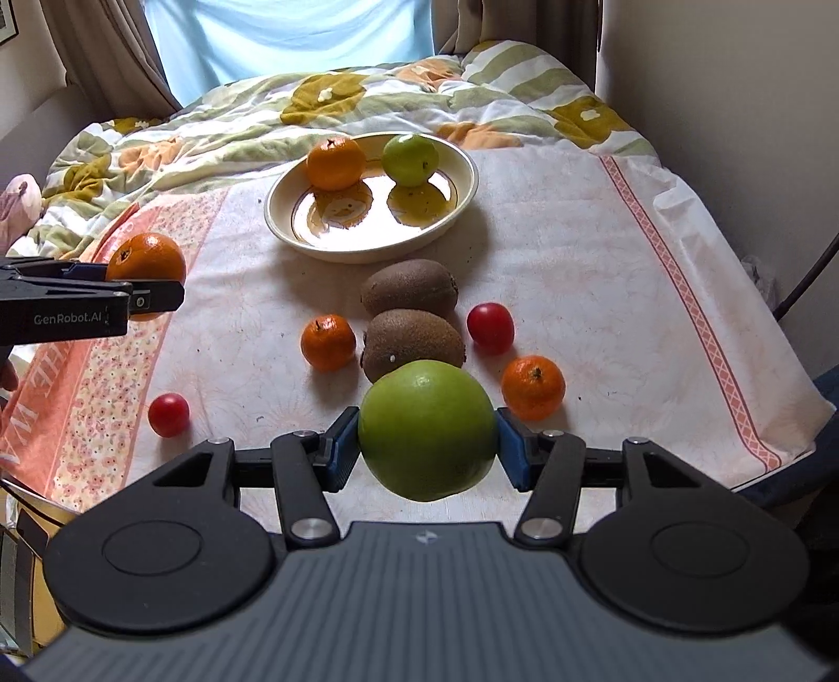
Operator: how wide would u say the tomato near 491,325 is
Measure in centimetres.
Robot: Looks like 2.9 centimetres.
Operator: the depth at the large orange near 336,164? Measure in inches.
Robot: I'd estimate 13.8 inches.
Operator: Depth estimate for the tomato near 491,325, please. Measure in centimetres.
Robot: Somewhere near 25.1 centimetres.
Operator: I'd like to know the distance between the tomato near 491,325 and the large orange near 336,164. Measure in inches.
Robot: 8.8 inches
